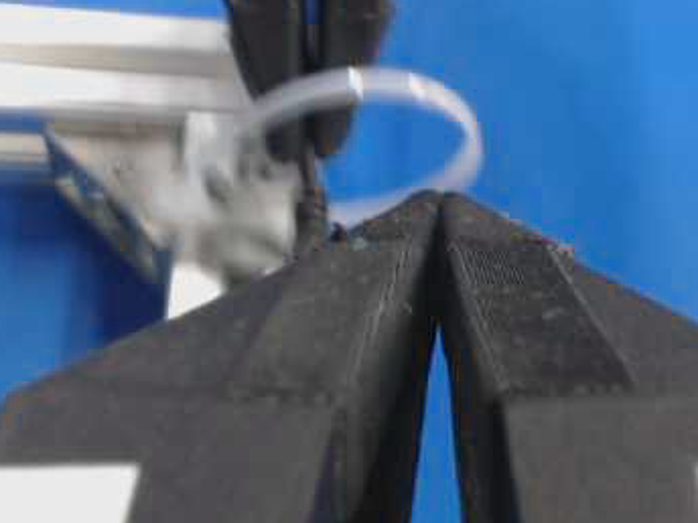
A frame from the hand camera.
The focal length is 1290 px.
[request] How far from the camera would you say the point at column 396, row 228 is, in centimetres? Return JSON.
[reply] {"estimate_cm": 13.5}
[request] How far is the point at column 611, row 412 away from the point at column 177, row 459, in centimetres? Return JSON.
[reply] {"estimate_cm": 2.5}
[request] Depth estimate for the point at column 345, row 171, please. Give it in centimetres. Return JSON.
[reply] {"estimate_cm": 31.4}
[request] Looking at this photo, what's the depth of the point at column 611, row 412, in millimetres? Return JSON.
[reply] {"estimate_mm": 74}
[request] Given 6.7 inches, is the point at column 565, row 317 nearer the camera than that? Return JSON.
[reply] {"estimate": true}
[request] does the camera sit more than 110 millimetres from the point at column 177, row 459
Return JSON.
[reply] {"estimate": false}
